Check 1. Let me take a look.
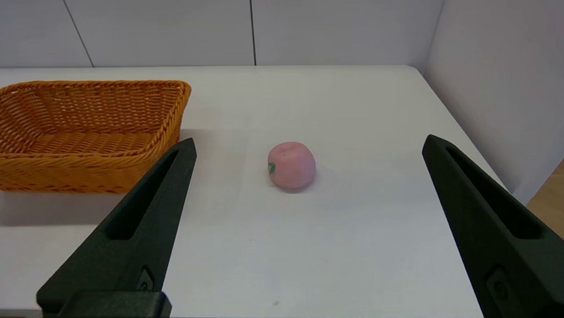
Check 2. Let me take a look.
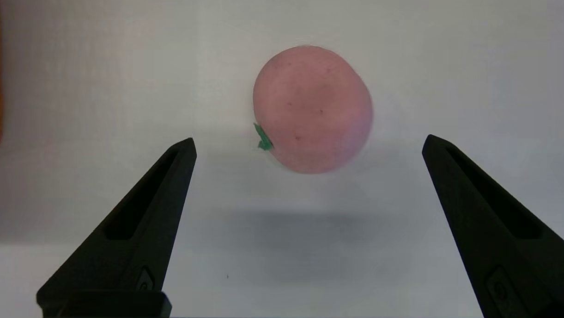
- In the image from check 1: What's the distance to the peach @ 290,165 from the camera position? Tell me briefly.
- I'd estimate 372 mm.
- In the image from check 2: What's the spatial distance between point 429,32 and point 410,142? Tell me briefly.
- Roughly 73 mm.
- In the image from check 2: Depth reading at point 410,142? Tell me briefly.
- Its depth is about 195 mm.
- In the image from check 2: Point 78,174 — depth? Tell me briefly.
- Looks like 180 mm.
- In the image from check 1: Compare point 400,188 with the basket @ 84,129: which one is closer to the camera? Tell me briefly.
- Pretty sure it's point 400,188.
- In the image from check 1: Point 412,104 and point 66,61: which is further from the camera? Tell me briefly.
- Point 66,61 is farther.
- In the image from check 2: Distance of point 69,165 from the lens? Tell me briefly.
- The camera is 179 mm from point 69,165.
